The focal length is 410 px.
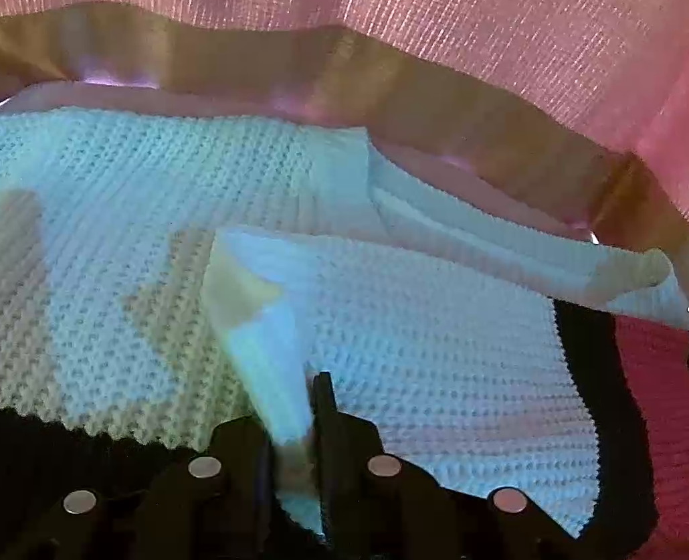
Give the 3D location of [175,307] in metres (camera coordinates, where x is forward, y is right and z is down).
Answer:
(0.125, -0.054, 0.009)

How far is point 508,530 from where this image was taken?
0.217 ft

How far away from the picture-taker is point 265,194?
16.9cm

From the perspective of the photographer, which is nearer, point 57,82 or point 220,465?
point 220,465

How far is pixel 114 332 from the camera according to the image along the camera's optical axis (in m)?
0.113

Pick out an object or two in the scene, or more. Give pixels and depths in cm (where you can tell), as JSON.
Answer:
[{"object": "tan hem band", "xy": [229, 48]}, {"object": "knit sweater", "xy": [135, 262], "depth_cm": 12.9}]

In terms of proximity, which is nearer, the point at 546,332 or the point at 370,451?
the point at 370,451

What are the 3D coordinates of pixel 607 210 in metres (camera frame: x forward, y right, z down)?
(0.275, 0.208, -0.054)

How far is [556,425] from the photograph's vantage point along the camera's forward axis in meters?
0.144

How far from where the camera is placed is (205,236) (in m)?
0.146

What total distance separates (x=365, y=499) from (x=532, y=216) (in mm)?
235

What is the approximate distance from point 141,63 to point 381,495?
0.713 feet

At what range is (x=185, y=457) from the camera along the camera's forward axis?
0.326 feet

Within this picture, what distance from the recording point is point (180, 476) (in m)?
0.074

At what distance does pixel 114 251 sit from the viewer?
5.09 inches

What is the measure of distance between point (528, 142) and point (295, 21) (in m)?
0.156

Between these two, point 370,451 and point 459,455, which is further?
point 459,455
